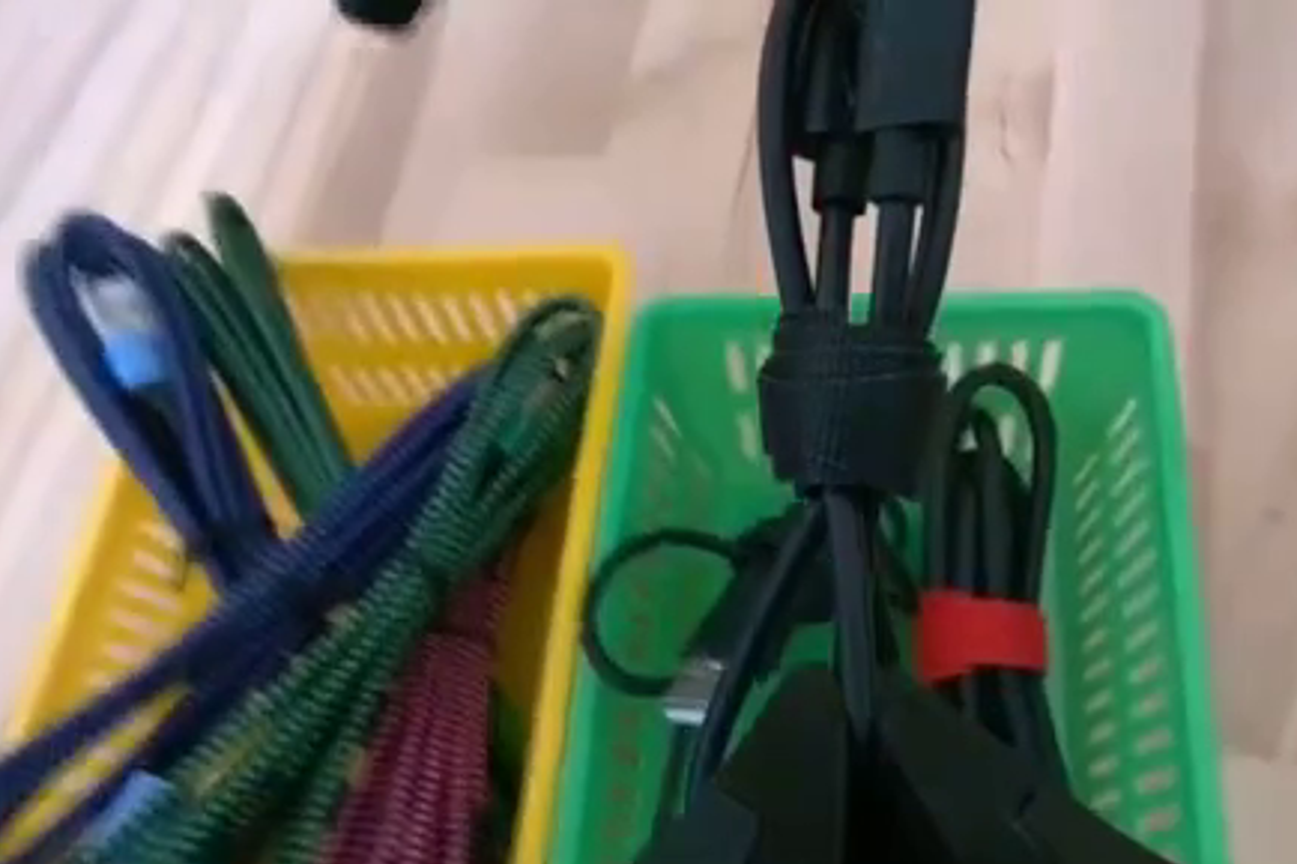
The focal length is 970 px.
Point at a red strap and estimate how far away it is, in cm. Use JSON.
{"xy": [978, 632], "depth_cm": 19.8}
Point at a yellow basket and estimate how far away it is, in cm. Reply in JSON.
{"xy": [407, 315], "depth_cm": 23.5}
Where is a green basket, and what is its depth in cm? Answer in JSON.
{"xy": [685, 479], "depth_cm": 22.7}
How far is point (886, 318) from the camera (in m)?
0.090
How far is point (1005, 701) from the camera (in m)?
0.196
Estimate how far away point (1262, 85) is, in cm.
29.2
